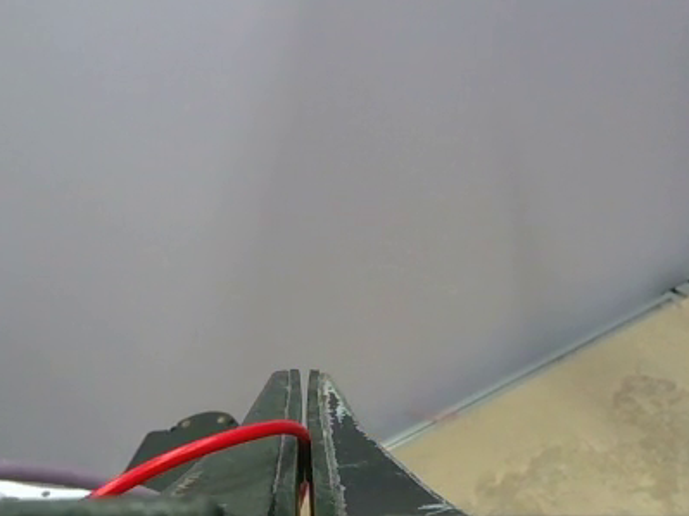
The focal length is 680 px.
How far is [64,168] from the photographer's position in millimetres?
613

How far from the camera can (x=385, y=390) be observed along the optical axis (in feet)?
2.767

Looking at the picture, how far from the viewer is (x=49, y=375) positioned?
0.676m

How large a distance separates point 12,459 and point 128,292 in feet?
0.740

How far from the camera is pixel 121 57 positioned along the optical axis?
601 millimetres

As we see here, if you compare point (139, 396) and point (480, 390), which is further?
point (480, 390)

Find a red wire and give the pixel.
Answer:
(199, 453)

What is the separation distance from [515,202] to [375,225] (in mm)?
180

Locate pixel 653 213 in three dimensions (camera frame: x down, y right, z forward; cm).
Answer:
(-5.7, 40.1, 90.4)

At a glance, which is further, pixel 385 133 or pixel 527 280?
pixel 527 280

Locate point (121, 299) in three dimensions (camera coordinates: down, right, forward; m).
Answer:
(0.042, -0.226, 0.676)

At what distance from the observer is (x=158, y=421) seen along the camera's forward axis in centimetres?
74.3

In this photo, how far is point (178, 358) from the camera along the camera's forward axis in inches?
28.47

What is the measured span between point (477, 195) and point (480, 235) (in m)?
0.050

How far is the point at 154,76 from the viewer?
24.25 inches

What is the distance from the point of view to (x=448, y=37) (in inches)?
27.97

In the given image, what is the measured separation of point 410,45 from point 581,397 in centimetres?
43.8

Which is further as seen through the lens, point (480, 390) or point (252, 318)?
point (480, 390)
